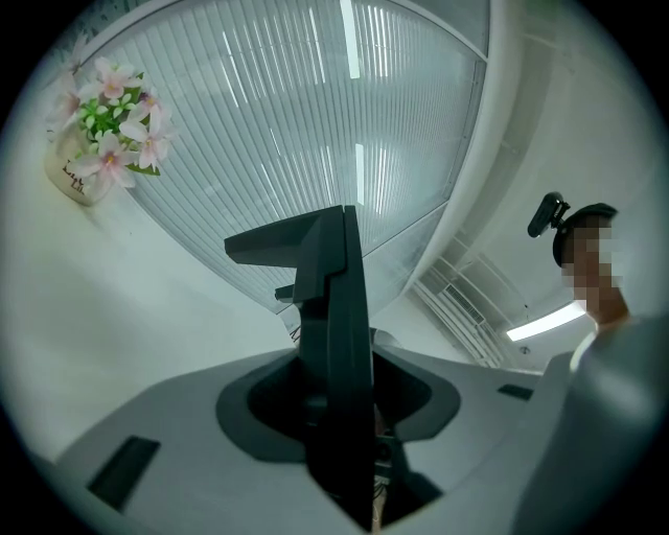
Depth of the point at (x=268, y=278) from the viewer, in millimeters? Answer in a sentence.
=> The range from the camera to the point at (x=268, y=278) is 616 mm.
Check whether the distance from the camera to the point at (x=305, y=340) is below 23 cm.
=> yes
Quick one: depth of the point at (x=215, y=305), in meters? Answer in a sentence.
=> The point at (x=215, y=305) is at a depth of 0.346 m.
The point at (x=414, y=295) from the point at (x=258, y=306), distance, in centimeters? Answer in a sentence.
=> The vector from the point at (x=414, y=295) to the point at (x=258, y=306) has a length of 281.8 cm.
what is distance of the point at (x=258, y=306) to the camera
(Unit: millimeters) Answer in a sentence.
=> The estimated depth of the point at (x=258, y=306) from the camera is 648 mm.
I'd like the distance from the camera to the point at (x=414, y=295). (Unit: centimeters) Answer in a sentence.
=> The depth of the point at (x=414, y=295) is 275.8 cm.
